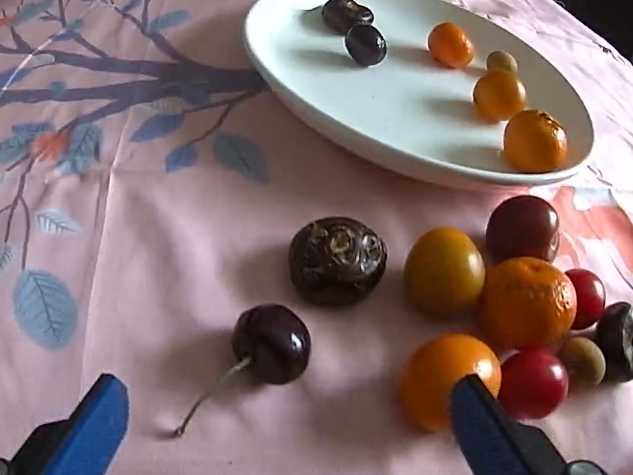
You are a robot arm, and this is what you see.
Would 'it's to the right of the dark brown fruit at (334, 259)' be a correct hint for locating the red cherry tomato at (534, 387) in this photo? Yes.
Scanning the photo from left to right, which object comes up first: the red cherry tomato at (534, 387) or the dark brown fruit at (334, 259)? The dark brown fruit.
